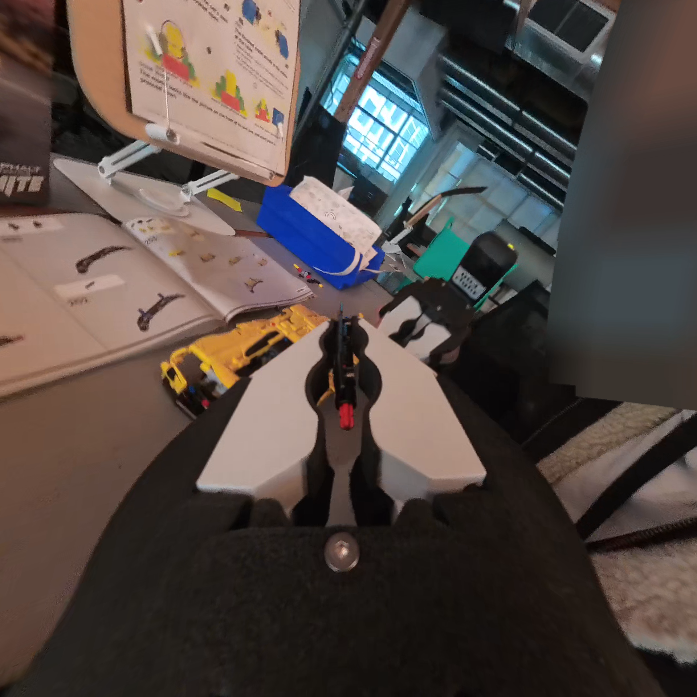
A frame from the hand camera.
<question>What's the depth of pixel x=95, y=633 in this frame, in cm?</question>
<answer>Its depth is about 4 centimetres.</answer>
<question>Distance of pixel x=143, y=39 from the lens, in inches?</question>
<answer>Looks like 12 inches.</answer>
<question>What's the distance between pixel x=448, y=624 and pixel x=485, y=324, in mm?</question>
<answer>~1601 millimetres</answer>
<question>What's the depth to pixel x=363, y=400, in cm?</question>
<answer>About 42 centimetres from the camera.</answer>
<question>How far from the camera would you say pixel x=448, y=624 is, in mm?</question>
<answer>Maybe 42 millimetres.</answer>
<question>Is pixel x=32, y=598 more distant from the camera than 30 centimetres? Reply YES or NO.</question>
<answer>NO.</answer>
